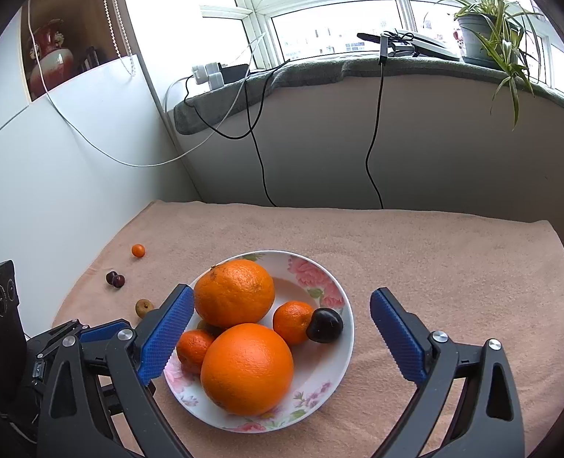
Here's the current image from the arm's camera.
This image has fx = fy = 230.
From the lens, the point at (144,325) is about 7.4 cm away.
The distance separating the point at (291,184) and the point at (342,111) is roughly 19.4 cm.
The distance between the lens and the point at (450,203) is 34.7 cm.
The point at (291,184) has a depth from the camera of 47.4 cm.
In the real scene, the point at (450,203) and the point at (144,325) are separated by 47.7 cm, point to point.
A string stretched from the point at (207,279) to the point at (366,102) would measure 34.1 cm.
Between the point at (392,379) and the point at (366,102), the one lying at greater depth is the point at (366,102).
